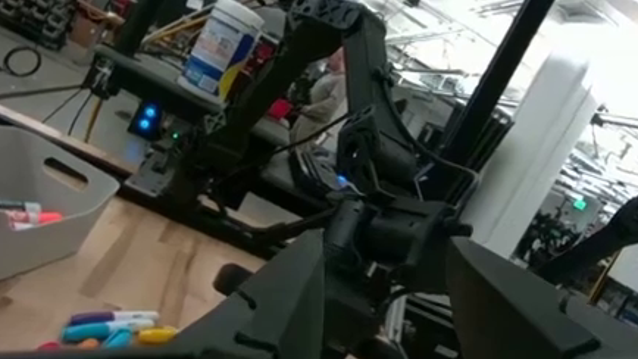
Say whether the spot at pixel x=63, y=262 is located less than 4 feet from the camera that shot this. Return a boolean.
True
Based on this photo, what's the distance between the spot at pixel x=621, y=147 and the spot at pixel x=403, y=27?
Roughly 8.8 feet in a straight line.
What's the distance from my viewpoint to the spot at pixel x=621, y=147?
The spot at pixel x=621, y=147 sits about 16.0 feet away.
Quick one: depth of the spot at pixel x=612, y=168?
16.1 feet or so.
